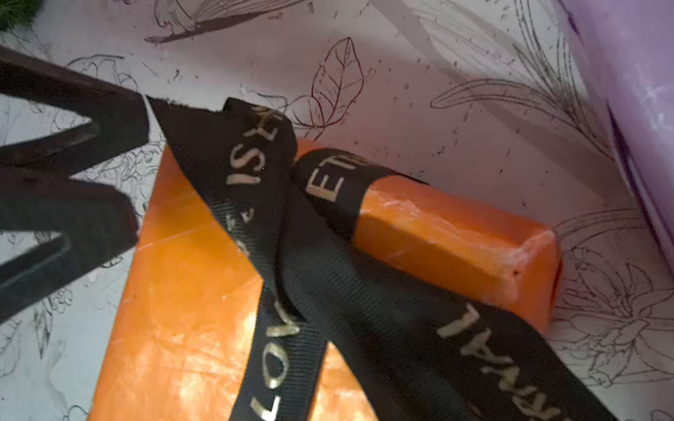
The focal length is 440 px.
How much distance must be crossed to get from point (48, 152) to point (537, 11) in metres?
0.180

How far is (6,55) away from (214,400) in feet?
0.347

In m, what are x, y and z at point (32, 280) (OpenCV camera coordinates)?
(-0.069, 0.015, 0.108)

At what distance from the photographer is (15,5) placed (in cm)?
35.8

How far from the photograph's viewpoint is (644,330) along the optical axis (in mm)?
148

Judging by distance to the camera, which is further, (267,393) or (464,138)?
(464,138)

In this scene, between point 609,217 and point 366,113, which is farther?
point 366,113

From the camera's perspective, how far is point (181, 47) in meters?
0.282

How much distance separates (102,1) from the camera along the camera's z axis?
327mm

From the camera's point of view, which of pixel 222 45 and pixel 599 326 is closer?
pixel 599 326

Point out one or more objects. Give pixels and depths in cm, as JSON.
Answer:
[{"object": "black lettered ribbon", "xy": [282, 246], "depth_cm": 11.7}]

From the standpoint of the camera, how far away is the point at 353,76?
0.707ft

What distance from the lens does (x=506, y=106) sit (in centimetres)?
17.6

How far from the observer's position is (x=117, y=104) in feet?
0.434

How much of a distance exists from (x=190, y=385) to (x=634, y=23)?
0.154m

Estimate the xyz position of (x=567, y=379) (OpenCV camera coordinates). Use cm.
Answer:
(5.0, 3.4, 9.3)

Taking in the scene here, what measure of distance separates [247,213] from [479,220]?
0.201 feet

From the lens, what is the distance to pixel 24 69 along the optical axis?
121 millimetres
